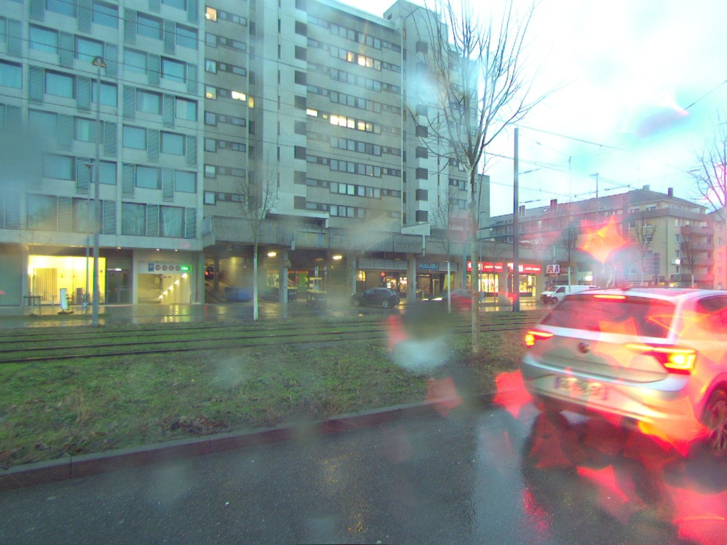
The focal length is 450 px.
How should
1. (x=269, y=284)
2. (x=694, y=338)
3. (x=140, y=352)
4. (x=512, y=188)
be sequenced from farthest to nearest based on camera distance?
(x=269, y=284) → (x=512, y=188) → (x=140, y=352) → (x=694, y=338)

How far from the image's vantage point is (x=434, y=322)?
1427cm

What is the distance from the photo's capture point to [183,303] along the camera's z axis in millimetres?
37072

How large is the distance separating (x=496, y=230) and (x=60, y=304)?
34.0m

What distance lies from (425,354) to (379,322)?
19.0 ft

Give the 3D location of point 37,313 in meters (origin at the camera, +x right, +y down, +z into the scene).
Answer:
(-18.26, 2.18, 24.32)

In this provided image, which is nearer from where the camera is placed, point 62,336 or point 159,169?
point 62,336

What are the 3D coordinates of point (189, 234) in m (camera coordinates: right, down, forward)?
(-13.94, -2.95, 35.27)

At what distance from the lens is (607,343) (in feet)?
13.3

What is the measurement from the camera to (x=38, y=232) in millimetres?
29745

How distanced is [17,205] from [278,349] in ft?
101

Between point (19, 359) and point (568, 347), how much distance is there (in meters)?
7.95

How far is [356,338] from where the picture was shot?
32.3ft

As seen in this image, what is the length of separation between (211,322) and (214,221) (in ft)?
69.6

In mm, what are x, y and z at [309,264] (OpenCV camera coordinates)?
(-5830, -881, 47456)

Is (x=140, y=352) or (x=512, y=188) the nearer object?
(x=140, y=352)

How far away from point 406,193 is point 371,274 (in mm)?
15541

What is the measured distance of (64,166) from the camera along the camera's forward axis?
30.9 metres

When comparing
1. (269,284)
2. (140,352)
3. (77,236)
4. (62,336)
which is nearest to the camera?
(140,352)

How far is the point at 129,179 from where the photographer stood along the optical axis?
3300 cm

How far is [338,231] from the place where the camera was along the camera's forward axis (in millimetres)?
41192

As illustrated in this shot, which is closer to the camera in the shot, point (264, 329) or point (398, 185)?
point (264, 329)

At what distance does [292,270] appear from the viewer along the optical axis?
46.4 metres
